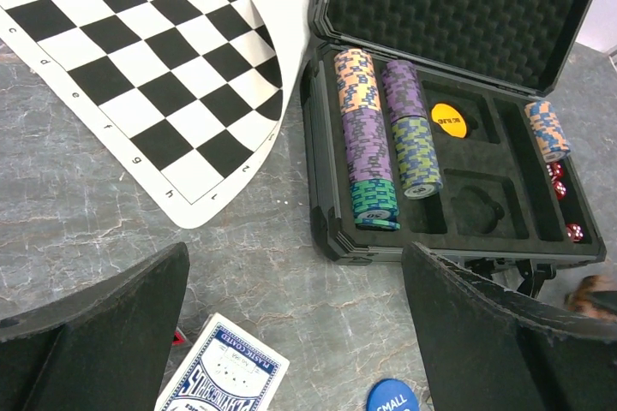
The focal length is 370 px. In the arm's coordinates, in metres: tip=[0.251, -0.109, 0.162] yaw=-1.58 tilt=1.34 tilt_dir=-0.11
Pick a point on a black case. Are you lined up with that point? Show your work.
Black case: at (489, 49)
Going straight down, the gripper lands at: (220, 311)
Error right in the image ≈ 0.282 m
Error up in the image ≈ 0.308 m
Image right, in the arm's axes = (cos(yaw), sin(yaw)) = (cos(-1.58), sin(-1.58)) = (-0.009, -1.000)
Image up, in the arm's axes = (-sin(yaw), cos(yaw)) = (1.000, -0.009)
Move = error right × image right + error up × image up = 0.282 × (-0.009, -1.000) + 0.308 × (1.000, -0.009) = (0.305, -0.285) m
Goal = tip + move = (0.251, -0.109) + (0.305, -0.285) = (0.556, -0.394) m
Length of the move = √(0.305² + (-0.285)²) = 0.417 m
Lined up (within 0.02 m)? 0.417 ≥ 0.02, so no
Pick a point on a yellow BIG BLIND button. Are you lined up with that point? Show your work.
Yellow BIG BLIND button: at (446, 116)
Going straight down, the gripper lands at: (220, 311)
Error right in the image ≈ 0.227 m
Error up in the image ≈ 0.218 m
Image right, in the arm's axes = (cos(yaw), sin(yaw)) = (cos(-1.58), sin(-1.58)) = (-0.009, -1.000)
Image up, in the arm's axes = (-sin(yaw), cos(yaw)) = (1.000, -0.009)
Move = error right × image right + error up × image up = 0.227 × (-0.009, -1.000) + 0.218 × (1.000, -0.009) = (0.216, -0.229) m
Goal = tip + move = (0.251, -0.109) + (0.216, -0.229) = (0.467, -0.338) m
Length of the move = √(0.216² + (-0.229)²) = 0.315 m
Lined up (within 0.02 m)? 0.315 ≥ 0.02, so no
